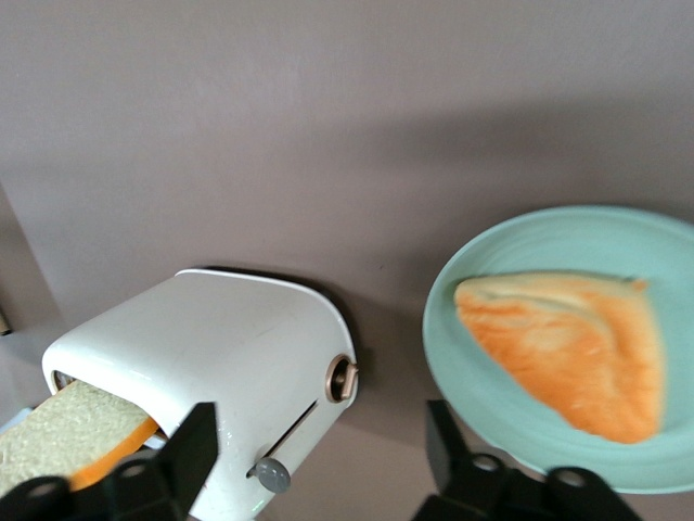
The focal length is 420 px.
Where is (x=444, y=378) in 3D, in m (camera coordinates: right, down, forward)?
(0.070, 0.088, 0.315)

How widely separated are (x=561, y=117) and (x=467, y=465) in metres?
0.207

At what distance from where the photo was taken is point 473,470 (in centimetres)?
9.7

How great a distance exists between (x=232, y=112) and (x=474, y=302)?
9.75 inches

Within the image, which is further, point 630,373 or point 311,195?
point 311,195

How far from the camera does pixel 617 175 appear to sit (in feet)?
0.754

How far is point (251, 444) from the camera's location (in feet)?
0.860

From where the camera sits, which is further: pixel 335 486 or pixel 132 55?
pixel 335 486

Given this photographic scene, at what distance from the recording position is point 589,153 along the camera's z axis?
233 millimetres

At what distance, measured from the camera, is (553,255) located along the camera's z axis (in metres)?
0.257

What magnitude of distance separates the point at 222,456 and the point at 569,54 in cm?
30.0

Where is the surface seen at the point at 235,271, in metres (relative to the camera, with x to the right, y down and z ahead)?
(-0.117, 0.011, 0.424)

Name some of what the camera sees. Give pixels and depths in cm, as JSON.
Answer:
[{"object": "round knob", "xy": [343, 379], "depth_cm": 33.9}, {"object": "green plate", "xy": [450, 309], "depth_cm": 30.3}, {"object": "grey toaster button", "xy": [269, 474], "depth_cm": 25.4}, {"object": "toasted triangle", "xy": [568, 346], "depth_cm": 23.1}]

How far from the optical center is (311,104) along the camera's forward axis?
309 millimetres

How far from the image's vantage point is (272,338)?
0.994 feet

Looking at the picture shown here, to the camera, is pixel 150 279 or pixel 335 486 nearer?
pixel 335 486

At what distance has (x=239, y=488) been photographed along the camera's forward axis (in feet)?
0.856

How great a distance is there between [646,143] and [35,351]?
1020mm
